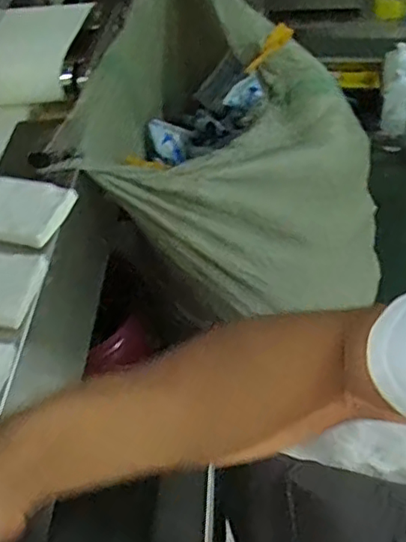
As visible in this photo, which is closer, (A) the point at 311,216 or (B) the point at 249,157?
(B) the point at 249,157

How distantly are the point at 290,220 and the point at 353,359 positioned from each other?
20.01 inches

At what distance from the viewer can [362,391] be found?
0.415 m

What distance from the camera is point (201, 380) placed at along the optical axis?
383 mm

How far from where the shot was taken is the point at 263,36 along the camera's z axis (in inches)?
39.00

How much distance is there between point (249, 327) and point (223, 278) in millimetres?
465

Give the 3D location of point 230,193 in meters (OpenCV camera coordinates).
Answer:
(0.037, -0.105, 0.802)

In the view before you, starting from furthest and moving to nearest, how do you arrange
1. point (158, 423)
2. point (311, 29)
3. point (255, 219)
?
point (311, 29) > point (255, 219) > point (158, 423)

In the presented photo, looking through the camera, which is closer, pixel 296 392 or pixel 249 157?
pixel 296 392

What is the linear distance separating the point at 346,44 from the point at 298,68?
23.67 inches

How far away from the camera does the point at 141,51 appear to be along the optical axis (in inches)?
38.64

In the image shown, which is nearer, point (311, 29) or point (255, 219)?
point (255, 219)

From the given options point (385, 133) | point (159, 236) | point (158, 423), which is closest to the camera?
point (158, 423)

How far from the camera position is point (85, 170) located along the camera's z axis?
25.55 inches

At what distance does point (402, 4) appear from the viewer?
4.199 feet

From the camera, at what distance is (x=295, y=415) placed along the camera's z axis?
400 mm

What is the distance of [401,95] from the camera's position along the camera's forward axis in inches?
61.65

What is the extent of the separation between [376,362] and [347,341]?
0.146 ft

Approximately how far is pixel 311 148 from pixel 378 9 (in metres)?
0.649

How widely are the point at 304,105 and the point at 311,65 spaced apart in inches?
2.71

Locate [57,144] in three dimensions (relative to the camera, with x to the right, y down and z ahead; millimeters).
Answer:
(-161, -140, 651)

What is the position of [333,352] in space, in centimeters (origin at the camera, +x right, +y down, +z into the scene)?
(9.0, 5.6, 41.5)

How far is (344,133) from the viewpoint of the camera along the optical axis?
95.0cm
